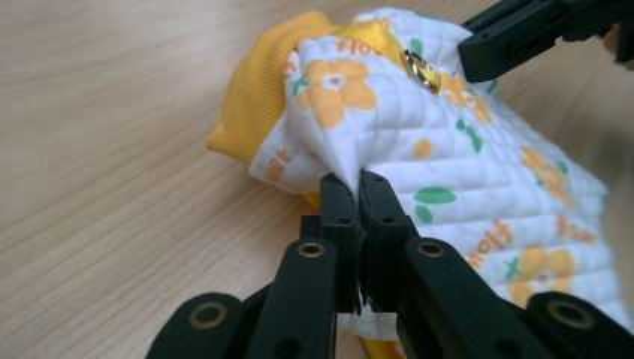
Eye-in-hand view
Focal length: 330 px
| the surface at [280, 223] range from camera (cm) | 17.2 |
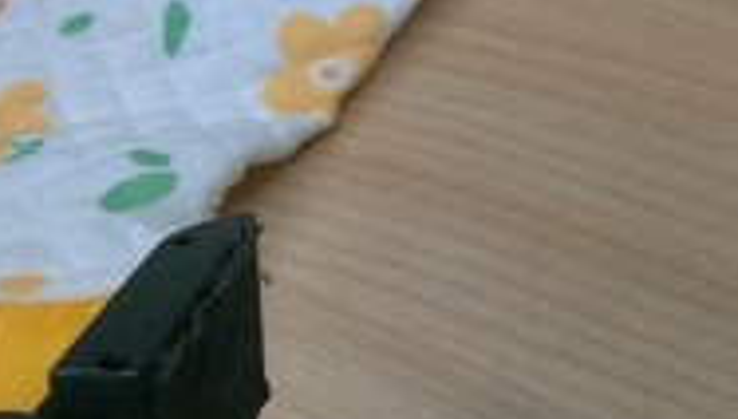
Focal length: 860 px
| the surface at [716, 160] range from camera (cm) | 16.2 |
